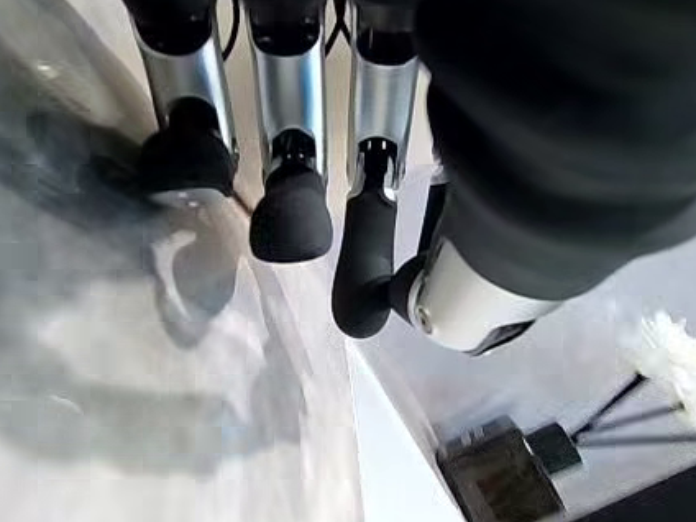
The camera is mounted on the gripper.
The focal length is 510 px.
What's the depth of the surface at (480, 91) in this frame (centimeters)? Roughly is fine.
5 cm

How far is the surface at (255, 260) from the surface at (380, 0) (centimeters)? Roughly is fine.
9 cm

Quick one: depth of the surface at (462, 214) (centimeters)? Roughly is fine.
7 cm

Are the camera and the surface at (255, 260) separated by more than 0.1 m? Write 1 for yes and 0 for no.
1

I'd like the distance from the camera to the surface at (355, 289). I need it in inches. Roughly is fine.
5 in

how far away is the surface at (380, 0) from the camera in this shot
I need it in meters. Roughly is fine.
0.06 m

